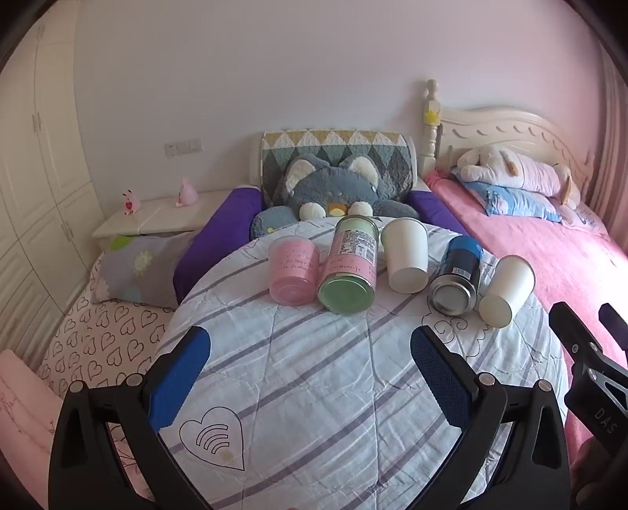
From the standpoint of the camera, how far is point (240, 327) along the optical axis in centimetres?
26.5

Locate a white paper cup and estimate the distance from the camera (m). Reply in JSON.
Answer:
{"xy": [406, 255], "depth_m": 0.282}

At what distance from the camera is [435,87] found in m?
0.81

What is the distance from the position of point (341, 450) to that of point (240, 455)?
0.09 m

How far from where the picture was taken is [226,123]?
1045 mm

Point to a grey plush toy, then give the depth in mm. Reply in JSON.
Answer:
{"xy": [333, 184], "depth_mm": 866}

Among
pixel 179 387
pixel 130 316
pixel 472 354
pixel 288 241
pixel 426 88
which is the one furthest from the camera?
pixel 426 88

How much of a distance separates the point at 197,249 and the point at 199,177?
0.77 metres

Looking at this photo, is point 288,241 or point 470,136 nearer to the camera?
point 288,241

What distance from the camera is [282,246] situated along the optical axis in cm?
29.9

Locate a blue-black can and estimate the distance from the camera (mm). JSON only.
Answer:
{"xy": [457, 277], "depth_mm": 236}

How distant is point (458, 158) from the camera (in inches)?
40.23

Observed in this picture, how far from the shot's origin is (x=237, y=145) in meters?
1.12

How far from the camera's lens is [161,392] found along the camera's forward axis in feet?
0.20

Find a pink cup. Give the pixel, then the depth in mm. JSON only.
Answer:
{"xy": [292, 271], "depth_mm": 270}

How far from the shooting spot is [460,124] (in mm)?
908

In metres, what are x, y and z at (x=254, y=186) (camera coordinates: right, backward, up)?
(-0.237, -1.010, 0.313)

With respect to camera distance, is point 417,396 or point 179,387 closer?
point 179,387

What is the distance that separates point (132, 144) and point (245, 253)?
1.39 metres

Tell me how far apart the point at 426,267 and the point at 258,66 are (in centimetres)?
116.4

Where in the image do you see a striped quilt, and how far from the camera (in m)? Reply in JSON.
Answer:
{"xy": [314, 373], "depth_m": 0.219}

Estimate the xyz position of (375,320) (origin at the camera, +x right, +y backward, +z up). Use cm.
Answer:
(7.8, -27.0, -7.3)

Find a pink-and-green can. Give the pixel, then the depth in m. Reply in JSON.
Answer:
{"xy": [351, 271], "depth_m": 0.249}
